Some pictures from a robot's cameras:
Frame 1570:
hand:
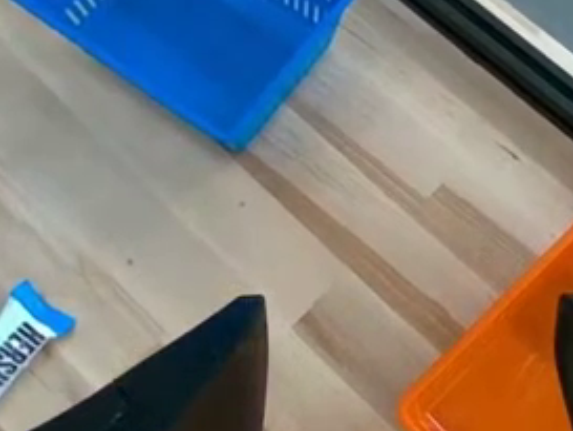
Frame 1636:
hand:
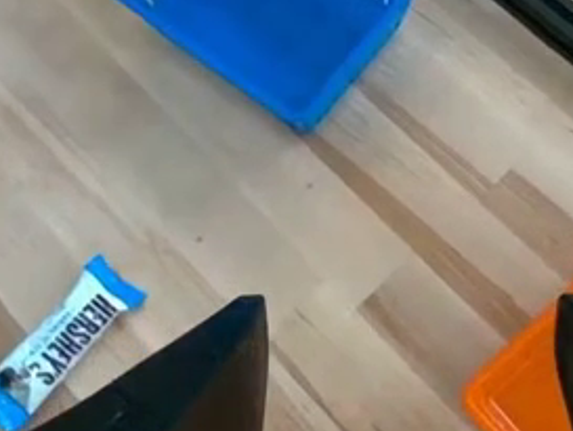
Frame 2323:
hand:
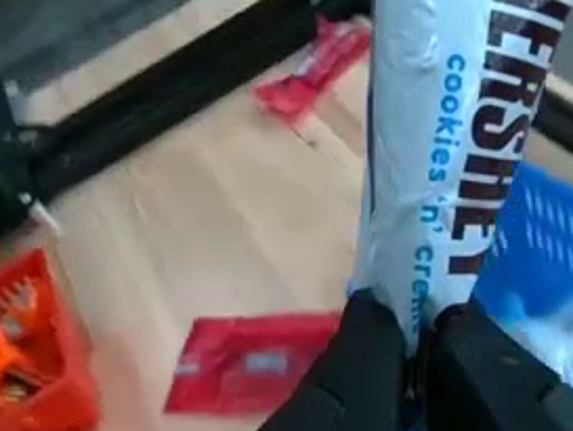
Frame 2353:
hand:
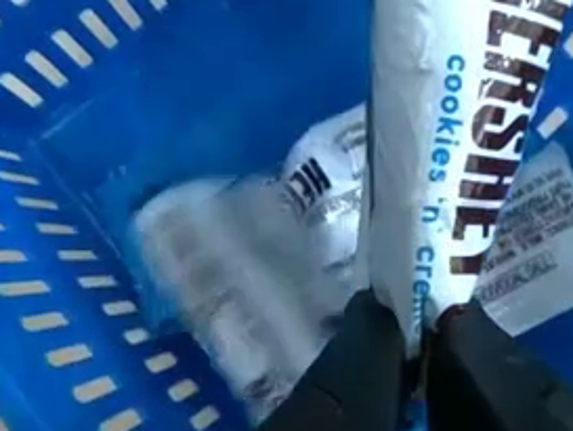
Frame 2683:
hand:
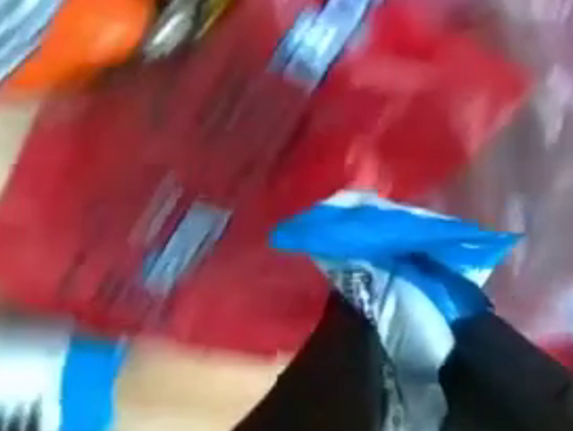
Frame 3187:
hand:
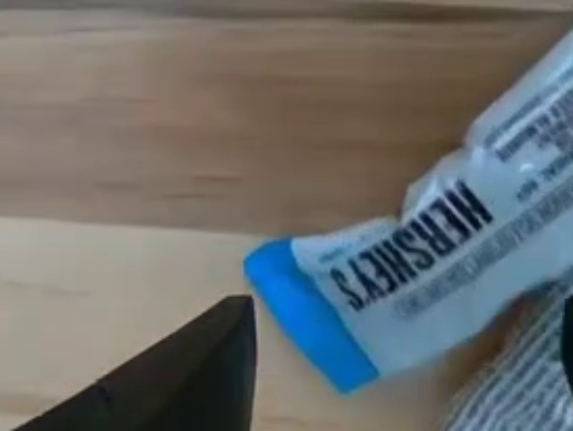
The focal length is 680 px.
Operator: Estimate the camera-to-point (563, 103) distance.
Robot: ~0.099 meters
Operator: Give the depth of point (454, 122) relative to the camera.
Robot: ~0.115 meters
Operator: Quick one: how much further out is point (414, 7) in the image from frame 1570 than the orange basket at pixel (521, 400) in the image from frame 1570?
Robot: ~0.069 meters
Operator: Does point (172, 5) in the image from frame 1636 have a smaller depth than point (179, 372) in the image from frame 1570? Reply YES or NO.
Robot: NO
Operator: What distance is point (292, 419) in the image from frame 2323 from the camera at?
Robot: ~0.067 meters
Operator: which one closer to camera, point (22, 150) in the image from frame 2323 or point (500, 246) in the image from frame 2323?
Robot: Point (500, 246) in the image from frame 2323
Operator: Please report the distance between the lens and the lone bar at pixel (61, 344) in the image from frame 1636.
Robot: ~0.360 meters
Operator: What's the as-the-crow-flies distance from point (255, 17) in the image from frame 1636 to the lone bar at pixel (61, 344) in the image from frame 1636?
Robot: ~0.211 meters
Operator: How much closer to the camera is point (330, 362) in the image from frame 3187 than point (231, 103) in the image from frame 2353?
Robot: 0.033 meters
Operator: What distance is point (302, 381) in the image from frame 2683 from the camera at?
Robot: ~0.075 meters
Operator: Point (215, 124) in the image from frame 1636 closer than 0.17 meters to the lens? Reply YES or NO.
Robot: NO
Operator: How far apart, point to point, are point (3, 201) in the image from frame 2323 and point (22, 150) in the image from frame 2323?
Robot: ~0.061 meters
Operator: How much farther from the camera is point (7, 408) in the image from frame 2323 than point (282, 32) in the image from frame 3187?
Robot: 0.267 meters
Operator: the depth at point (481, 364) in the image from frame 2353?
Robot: ~0.077 meters
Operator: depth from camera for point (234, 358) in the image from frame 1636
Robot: ~0.084 meters
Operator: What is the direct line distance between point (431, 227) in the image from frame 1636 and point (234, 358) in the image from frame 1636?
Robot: ~0.288 meters
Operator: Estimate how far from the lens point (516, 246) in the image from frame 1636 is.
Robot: ~0.350 meters
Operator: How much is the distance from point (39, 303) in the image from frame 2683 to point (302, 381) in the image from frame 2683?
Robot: ~0.100 meters
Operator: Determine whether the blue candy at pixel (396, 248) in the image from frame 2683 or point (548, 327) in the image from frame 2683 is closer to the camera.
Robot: The blue candy at pixel (396, 248) in the image from frame 2683
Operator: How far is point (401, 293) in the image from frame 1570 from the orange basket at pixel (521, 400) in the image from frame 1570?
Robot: ~0.081 meters
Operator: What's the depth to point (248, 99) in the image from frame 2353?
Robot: ~0.160 meters
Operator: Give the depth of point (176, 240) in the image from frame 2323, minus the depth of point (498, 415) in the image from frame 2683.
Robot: 0.411 meters
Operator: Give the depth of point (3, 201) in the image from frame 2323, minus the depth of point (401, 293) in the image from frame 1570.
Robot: 0.187 meters
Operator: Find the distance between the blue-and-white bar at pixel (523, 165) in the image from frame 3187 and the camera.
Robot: ~0.100 meters
